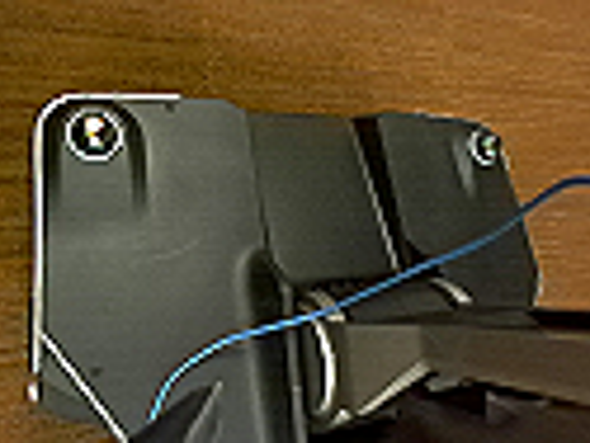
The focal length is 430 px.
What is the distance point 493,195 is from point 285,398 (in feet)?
1.45

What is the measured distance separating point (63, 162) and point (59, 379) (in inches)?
8.07

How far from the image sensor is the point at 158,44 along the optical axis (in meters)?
0.79

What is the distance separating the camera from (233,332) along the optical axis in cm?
43.3

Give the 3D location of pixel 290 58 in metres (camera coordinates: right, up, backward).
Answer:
(-0.009, 0.284, -0.747)

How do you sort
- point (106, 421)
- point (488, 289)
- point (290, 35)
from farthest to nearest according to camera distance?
point (290, 35) > point (488, 289) > point (106, 421)

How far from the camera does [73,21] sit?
2.450 ft

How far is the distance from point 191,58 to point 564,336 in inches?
27.96

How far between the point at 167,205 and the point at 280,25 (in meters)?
0.51

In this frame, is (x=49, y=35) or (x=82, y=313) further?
(x=49, y=35)

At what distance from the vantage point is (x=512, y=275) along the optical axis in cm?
63.4

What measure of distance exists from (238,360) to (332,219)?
21.7 cm

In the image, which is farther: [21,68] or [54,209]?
[21,68]

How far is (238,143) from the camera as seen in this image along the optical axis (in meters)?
0.50

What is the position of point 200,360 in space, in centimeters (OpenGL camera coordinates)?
(-9.4, -13.8, -42.1)

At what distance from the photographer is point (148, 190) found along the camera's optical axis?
44.1 cm

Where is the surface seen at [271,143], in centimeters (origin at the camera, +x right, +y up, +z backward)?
(-3.2, 10.4, -57.2)

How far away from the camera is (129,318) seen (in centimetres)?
40.5

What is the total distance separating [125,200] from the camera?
430mm

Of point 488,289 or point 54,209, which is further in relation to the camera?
point 488,289

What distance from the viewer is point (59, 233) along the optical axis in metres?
0.40

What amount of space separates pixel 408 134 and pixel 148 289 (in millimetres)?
411

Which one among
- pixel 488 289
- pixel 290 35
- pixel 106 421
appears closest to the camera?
pixel 106 421
